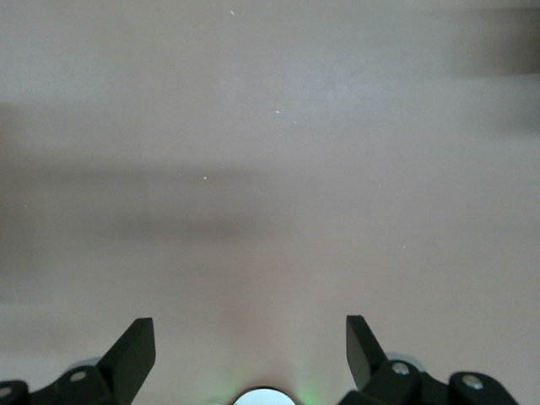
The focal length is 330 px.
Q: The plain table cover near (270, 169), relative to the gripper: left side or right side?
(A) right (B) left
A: A
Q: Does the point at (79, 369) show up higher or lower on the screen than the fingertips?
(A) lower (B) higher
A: A
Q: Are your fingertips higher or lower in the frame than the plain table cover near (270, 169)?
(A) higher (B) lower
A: B
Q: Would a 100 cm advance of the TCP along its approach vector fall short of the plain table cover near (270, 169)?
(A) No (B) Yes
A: A
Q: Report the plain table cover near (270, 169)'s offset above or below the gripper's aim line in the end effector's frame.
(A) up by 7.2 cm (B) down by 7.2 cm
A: A
